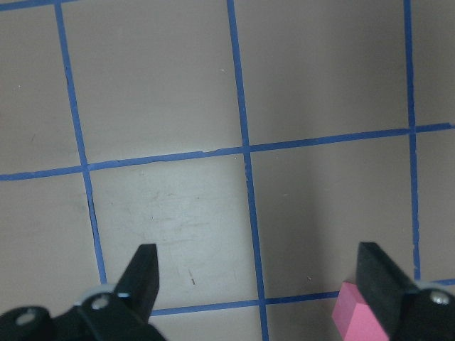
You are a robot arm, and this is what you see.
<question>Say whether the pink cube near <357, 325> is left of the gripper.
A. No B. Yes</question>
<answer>A. No</answer>
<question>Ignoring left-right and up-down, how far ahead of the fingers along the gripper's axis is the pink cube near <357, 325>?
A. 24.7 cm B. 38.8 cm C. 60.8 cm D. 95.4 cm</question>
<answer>A. 24.7 cm</answer>
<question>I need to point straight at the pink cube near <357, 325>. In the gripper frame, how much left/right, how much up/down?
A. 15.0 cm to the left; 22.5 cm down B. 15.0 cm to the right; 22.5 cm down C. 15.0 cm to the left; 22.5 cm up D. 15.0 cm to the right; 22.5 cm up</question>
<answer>B. 15.0 cm to the right; 22.5 cm down</answer>
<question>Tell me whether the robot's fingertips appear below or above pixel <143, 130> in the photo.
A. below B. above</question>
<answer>A. below</answer>
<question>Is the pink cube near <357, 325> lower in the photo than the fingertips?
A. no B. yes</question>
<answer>B. yes</answer>
